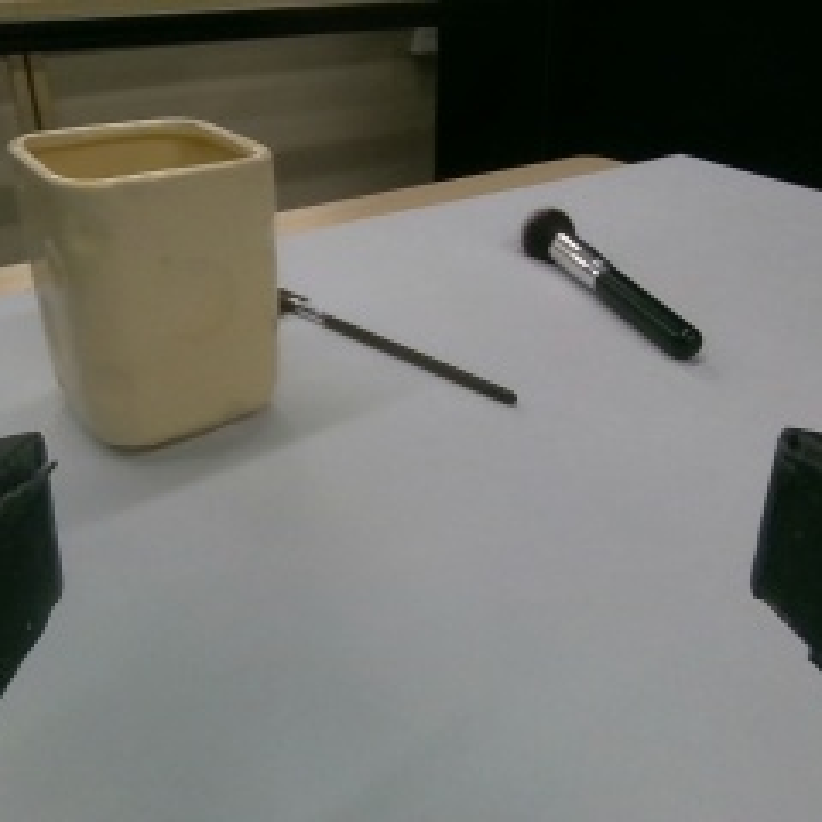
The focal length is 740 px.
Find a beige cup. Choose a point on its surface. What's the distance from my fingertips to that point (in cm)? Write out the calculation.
Where the fingertips would meet: at (397, 453), depth ≈ 11.2 cm
Beige cup: at (145, 196), depth ≈ 24.0 cm
Forward = object depth − fingertip depth = 24.0 − 11.2 = 12.8 cm
Right of the fingertips ≈ -6.9 cm
Down from the fingertips ≈ -7.6 cm
Total distance = √(forward² + right² + down²) = √(12.8² + (-6.9)² + (-7.6)²) = 16.4 cm
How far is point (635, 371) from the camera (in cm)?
35.3
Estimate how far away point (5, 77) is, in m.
1.312
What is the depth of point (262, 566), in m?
0.242
